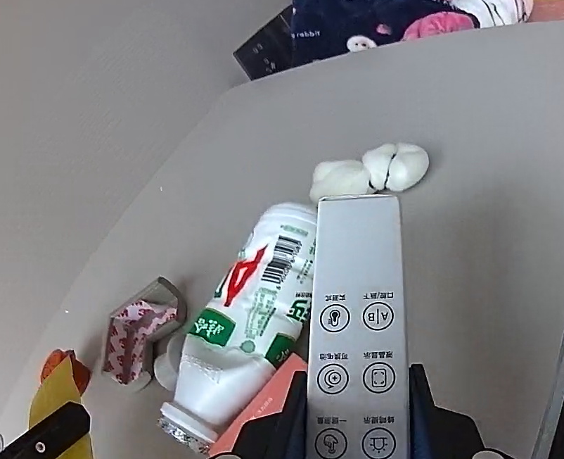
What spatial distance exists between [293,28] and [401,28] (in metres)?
0.19

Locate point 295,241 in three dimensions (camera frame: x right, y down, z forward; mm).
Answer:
(7, 6, 224)

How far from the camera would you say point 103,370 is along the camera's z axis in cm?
25.9

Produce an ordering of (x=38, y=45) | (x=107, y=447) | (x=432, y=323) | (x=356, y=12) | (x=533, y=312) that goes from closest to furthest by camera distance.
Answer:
1. (x=533, y=312)
2. (x=432, y=323)
3. (x=107, y=447)
4. (x=38, y=45)
5. (x=356, y=12)

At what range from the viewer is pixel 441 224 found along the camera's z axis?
8.70 inches

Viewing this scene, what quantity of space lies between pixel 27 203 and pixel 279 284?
14.75 inches

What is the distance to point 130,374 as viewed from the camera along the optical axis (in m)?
0.27

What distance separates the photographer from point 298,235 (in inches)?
8.85

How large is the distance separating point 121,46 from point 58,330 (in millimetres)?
351

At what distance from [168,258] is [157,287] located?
0.08 metres

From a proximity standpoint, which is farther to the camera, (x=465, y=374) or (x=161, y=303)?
(x=161, y=303)

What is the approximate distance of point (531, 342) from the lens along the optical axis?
151 mm

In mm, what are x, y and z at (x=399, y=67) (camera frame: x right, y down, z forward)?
(104, -154, 375)

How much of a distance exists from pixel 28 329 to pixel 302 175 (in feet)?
1.20

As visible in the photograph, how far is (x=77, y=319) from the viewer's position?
0.41 m

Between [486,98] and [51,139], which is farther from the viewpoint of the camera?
[51,139]

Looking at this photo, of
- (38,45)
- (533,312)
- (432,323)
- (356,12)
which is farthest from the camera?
(356,12)

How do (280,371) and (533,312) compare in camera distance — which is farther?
(280,371)

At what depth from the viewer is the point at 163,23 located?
21.29 inches

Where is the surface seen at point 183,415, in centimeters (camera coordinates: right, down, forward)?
(-4.8, 8.3, 18.3)

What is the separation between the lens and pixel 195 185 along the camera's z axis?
0.44 meters

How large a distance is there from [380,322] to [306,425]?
3.4 centimetres

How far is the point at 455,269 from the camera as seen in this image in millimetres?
197
